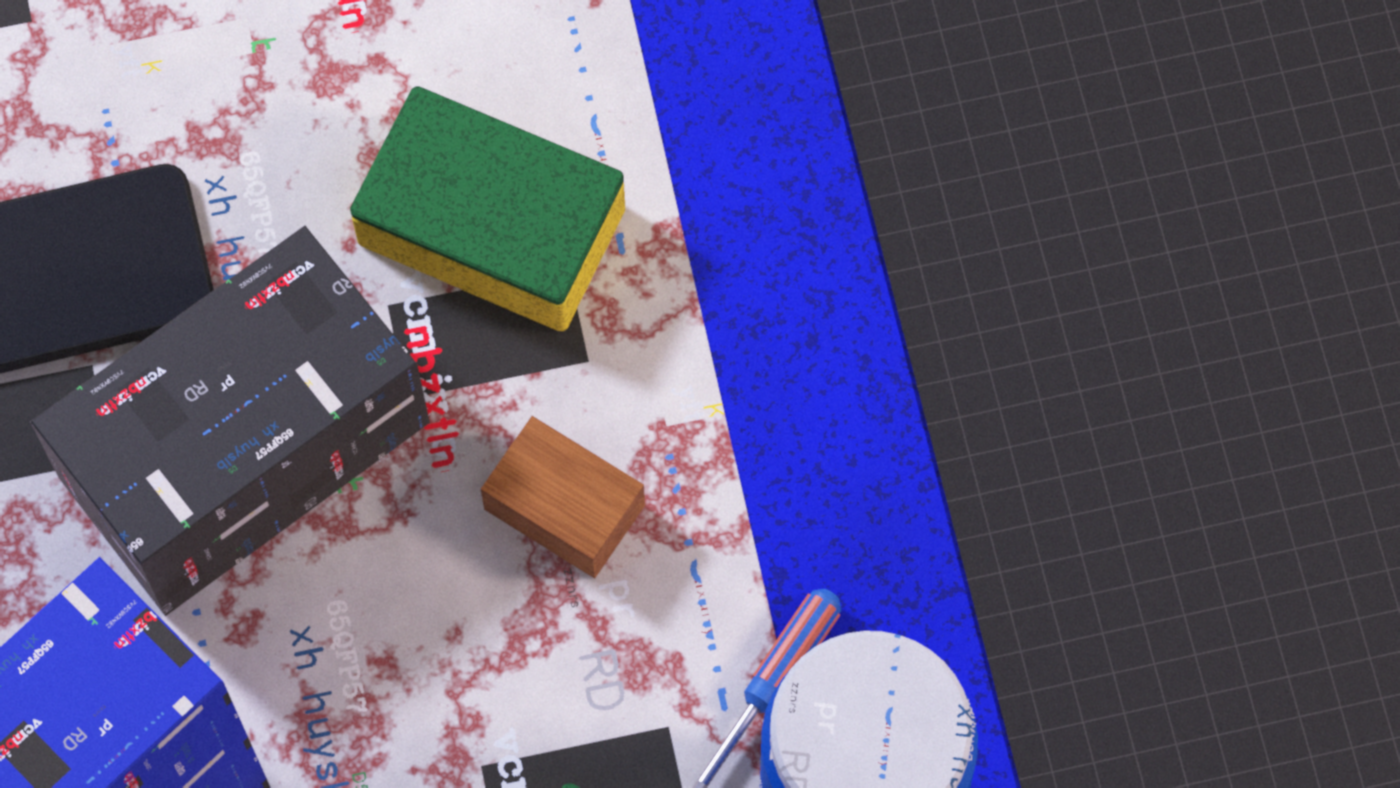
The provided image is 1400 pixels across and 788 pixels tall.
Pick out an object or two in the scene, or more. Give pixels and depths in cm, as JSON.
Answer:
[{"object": "screwdriver", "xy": [776, 665], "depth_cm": 155.9}, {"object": "sponge", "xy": [489, 208], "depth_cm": 159.7}]

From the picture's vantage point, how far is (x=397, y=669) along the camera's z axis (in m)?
1.574

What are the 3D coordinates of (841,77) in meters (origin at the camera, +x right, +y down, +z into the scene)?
(0.091, -0.204, 2.614)

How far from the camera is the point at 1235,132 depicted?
2.600m

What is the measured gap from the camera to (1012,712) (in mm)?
2476

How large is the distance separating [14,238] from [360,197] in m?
0.144

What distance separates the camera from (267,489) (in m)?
1.541

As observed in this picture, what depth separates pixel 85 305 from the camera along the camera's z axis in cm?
161.5

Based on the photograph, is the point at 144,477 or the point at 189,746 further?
the point at 144,477

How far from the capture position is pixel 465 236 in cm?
159.3

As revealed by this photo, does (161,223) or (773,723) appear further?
(161,223)

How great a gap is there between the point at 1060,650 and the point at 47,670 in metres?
1.175

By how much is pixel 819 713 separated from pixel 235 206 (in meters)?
0.370

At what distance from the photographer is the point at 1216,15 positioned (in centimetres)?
262.7

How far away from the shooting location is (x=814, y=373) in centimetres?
161.4

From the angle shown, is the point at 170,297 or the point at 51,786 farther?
the point at 170,297

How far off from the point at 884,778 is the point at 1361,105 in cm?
129.1

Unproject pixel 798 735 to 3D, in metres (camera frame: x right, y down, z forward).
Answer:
(0.034, 0.119, 1.413)
